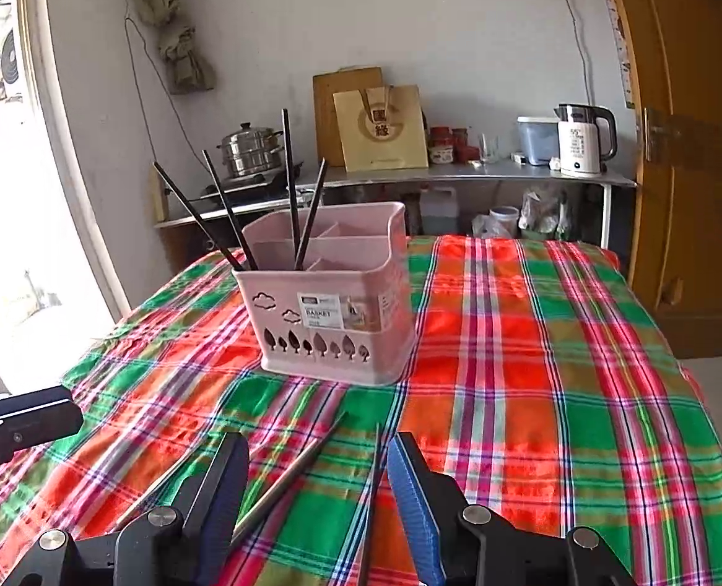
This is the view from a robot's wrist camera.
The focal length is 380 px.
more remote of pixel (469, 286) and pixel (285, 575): Pixel (469, 286).
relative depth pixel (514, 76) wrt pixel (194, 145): -34 cm.
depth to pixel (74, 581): 4 cm.
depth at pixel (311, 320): 33 cm.
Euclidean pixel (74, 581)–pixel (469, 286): 49 cm.
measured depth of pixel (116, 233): 127 cm.
